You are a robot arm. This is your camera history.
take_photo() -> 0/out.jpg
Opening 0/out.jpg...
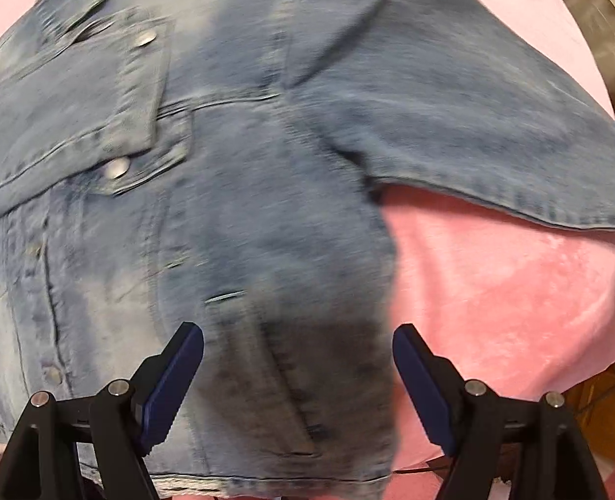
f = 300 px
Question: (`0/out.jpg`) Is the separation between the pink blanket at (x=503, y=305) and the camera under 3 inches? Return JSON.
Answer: {"answer": false}

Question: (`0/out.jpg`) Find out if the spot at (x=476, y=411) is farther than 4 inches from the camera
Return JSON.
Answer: {"answer": false}

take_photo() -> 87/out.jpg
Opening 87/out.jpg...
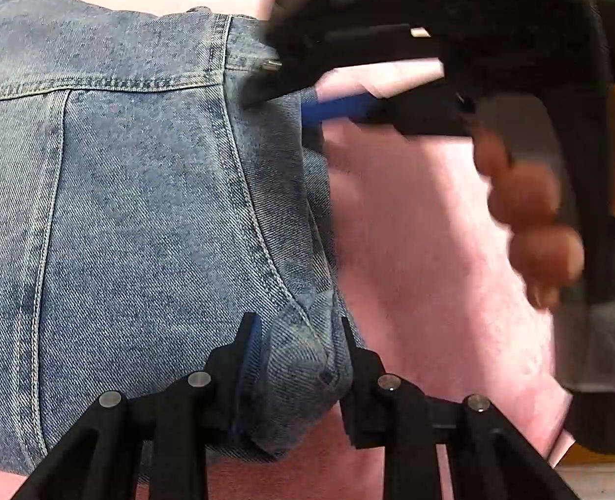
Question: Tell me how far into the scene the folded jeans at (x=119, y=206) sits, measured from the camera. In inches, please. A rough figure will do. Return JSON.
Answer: {"answer_in": 5}

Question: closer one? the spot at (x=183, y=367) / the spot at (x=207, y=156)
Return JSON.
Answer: {"answer": "spot at (x=183, y=367)"}

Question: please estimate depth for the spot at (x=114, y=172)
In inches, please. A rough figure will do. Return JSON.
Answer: {"answer_in": 5}

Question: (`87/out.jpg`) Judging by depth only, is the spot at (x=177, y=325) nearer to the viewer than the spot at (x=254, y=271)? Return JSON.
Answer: {"answer": true}

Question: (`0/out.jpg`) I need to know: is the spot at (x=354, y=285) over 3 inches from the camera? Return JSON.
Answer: {"answer": true}

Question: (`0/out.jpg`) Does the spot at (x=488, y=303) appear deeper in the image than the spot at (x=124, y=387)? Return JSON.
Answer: {"answer": true}

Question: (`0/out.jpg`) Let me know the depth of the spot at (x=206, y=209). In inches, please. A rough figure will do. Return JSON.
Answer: {"answer_in": 7}

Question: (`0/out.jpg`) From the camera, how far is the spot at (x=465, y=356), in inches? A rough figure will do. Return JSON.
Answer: {"answer_in": 7}

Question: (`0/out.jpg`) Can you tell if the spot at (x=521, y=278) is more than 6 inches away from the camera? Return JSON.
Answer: {"answer": true}

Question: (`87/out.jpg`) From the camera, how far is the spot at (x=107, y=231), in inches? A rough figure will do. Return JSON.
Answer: {"answer_in": 4}

